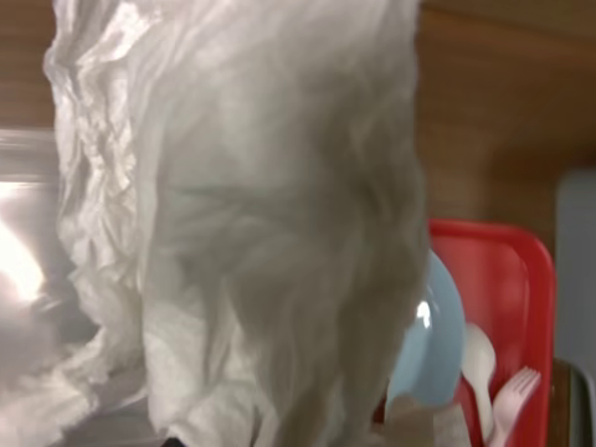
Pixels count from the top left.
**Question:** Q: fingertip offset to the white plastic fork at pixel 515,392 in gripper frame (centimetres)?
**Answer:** right by 21.2 cm, then down by 19.2 cm, then forward by 16.0 cm

